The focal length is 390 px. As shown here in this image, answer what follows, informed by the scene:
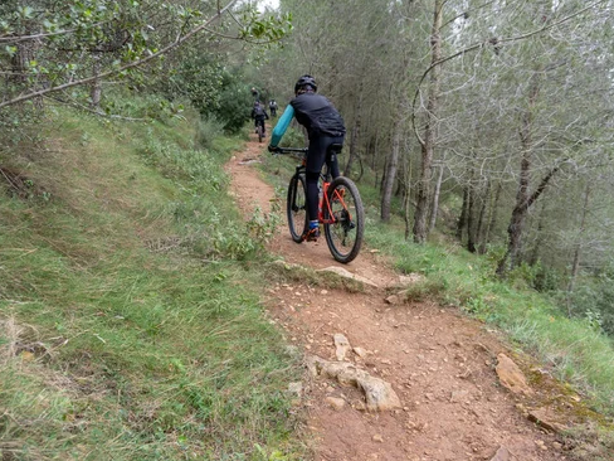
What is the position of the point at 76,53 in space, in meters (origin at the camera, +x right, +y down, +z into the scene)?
(-1.66, -1.28, 2.93)

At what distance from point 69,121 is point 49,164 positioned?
4.66 feet

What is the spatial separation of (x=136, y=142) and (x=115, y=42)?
427 cm

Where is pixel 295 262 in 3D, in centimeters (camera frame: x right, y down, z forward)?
(-12, 35, 431)

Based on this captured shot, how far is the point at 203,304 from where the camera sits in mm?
2859

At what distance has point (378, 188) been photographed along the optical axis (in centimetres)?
2338

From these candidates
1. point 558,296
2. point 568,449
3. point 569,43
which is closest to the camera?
point 568,449

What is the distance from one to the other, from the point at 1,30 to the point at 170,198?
9.77ft

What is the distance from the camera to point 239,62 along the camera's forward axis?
20.0 m

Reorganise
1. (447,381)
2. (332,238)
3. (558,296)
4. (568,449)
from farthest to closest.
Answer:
(558,296) > (332,238) > (447,381) > (568,449)

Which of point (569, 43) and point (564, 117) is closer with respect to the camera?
point (569, 43)

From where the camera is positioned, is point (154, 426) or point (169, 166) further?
point (169, 166)

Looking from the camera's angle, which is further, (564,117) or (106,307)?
(564,117)

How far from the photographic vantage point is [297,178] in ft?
16.6

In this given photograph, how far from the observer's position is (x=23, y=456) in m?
1.37

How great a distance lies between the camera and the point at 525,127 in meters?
7.23

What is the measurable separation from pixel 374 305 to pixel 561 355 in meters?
1.61

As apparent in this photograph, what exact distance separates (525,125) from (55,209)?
7733 mm

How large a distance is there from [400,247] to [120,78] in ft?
13.3

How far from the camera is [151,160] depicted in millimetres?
6842

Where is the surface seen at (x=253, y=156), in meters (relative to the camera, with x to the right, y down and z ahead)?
(-1.89, -2.65, 14.20)

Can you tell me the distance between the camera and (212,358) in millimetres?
2339

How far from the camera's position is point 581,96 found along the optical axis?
667 cm
